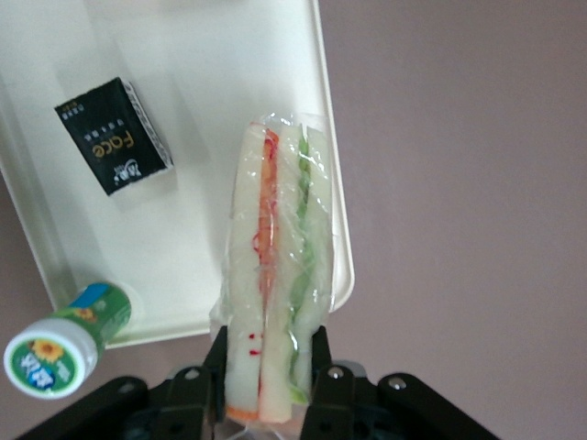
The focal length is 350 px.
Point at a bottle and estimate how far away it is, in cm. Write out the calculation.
Position in the image: (62, 341)
Edge pixels: (52, 314), (92, 372)
Size in the image = √((92 − 52)² + (372 − 314)²) = 70 px
Actual size ≈ 5.0 cm
Depth = focal length × actual size / size in the image = 350 × 5.0 / 70 = 25.0 cm
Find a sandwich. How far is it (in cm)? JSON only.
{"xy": [275, 275], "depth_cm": 14.4}
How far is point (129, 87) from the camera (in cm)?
26.6
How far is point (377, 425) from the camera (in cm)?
9.7
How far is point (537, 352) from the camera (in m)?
0.35
